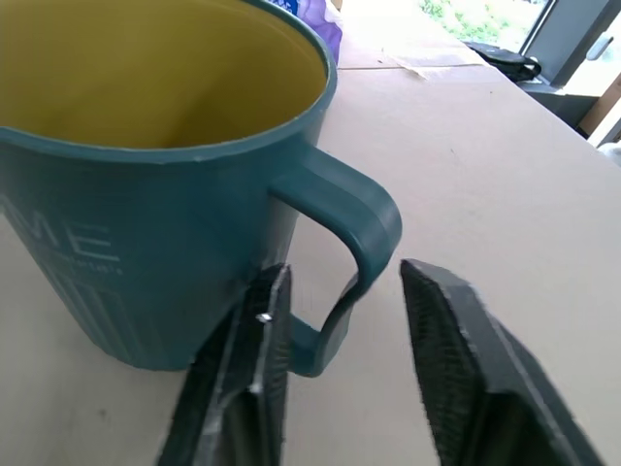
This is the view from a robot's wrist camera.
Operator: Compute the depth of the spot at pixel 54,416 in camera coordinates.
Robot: 0.112 m, roughly.
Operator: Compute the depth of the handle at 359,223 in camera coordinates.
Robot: 0.077 m, roughly.
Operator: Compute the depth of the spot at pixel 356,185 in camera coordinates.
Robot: 0.082 m, roughly.
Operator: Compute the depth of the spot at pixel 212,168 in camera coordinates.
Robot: 0.066 m, roughly.
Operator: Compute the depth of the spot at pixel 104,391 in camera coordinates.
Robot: 0.118 m, roughly.
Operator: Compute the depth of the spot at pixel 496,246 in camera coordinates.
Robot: 0.208 m, roughly.
